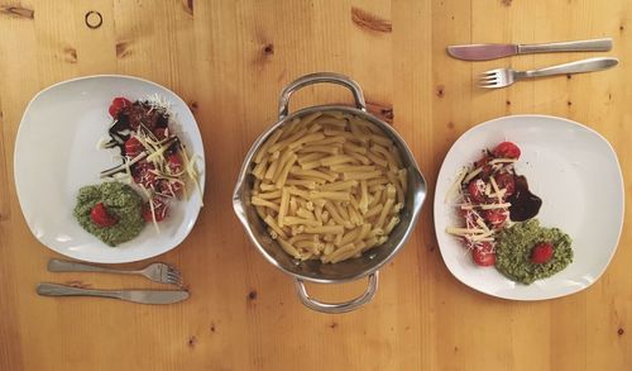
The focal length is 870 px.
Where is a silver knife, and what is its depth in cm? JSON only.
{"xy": [525, 50], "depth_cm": 117.2}
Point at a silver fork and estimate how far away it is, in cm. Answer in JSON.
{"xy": [549, 71], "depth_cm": 117.3}
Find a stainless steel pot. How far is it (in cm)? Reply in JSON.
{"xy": [349, 265], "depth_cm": 112.0}
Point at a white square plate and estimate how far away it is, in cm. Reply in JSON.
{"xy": [80, 165], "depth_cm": 117.7}
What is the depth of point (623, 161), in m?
1.206
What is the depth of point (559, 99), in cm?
118.9
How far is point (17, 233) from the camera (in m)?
1.203
